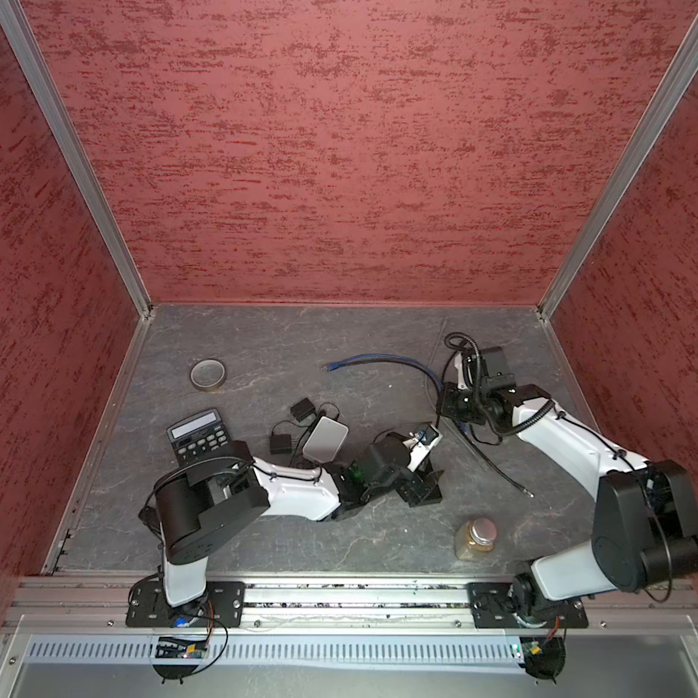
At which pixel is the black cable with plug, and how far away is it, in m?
(525, 490), 0.884 m
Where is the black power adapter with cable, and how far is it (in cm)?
(280, 444), 95.7 cm
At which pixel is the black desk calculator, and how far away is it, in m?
(203, 435), 0.944 m
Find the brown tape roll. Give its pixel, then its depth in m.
(207, 374), 1.084 m
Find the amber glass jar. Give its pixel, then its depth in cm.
(474, 537), 73.4 cm
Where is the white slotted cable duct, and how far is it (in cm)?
(234, 650), 71.2 cm
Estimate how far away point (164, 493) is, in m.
0.496
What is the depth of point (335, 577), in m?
0.801
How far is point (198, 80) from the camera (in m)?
0.808
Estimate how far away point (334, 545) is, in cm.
82.4
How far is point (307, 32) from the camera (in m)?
0.746
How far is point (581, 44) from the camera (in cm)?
76.9
